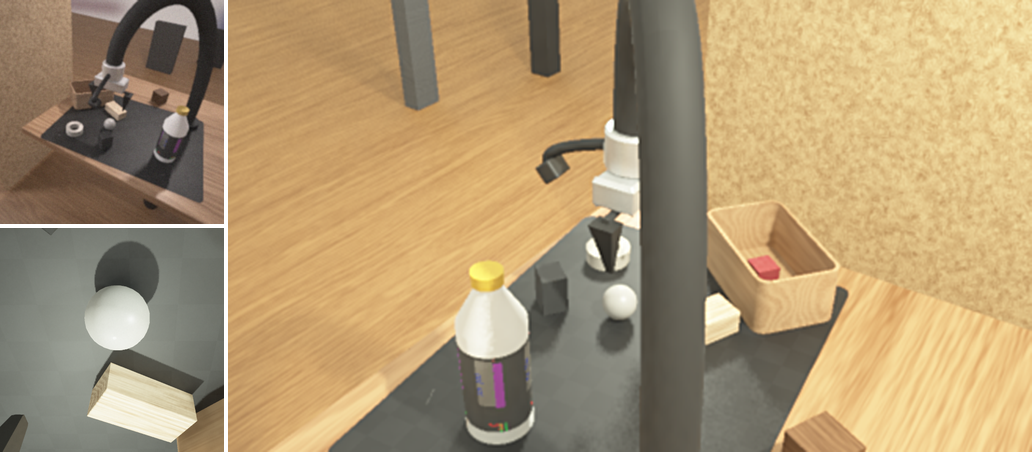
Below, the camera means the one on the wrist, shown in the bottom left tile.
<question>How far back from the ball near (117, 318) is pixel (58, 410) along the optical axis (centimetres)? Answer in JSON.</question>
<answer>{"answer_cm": 11.9}</answer>
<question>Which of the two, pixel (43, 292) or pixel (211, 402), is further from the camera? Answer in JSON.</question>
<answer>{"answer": "pixel (211, 402)"}</answer>
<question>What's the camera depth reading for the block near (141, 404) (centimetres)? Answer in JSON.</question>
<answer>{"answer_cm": 19.5}</answer>
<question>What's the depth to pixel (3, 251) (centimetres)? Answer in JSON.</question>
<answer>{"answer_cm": 16.0}</answer>
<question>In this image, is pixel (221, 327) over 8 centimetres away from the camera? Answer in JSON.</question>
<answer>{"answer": true}</answer>
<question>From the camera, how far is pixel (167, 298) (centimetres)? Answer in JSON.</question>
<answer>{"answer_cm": 16.7}</answer>
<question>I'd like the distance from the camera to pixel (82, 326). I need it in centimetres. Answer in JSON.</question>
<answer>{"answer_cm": 18.9}</answer>
